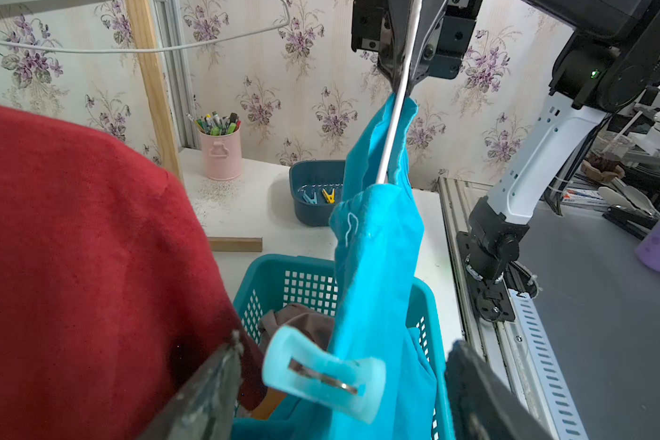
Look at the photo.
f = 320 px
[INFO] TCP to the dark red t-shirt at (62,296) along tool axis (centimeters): 2.7
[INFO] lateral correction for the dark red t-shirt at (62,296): left
